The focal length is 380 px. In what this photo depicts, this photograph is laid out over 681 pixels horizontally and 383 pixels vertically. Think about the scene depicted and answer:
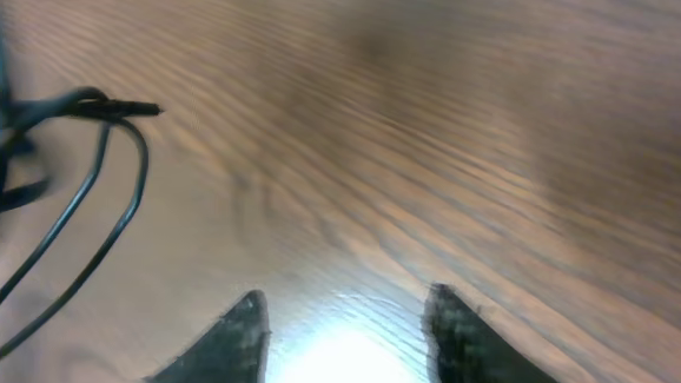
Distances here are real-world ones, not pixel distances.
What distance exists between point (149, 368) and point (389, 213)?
231 millimetres

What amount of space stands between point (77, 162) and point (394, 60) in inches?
13.57

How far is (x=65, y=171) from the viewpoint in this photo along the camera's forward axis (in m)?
0.402

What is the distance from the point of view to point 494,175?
22.4 cm

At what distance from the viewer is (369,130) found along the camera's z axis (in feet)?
0.864

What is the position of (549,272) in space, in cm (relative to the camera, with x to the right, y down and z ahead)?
(11.1, 4.3, 20.3)

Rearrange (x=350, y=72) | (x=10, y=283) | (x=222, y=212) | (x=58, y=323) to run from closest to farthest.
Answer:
(x=350, y=72) → (x=222, y=212) → (x=58, y=323) → (x=10, y=283)

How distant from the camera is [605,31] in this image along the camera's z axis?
0.214 meters

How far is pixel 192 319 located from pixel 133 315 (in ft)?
0.219

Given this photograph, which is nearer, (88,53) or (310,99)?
(310,99)

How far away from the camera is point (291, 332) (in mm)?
258

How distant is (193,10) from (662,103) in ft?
1.228

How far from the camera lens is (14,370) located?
0.374 meters

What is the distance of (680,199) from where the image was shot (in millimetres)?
187

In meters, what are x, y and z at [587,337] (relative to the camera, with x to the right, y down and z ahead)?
(0.124, 0.073, 0.191)

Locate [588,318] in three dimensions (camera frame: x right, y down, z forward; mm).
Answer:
(125, 64, 193)

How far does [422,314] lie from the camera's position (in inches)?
8.89

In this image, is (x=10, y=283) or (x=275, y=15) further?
(x=10, y=283)

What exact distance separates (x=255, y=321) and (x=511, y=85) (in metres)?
0.210

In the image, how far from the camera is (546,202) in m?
0.210

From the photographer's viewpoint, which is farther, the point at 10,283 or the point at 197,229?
the point at 10,283

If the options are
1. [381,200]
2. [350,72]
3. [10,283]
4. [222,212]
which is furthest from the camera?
[10,283]

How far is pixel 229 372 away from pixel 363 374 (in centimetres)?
18.4
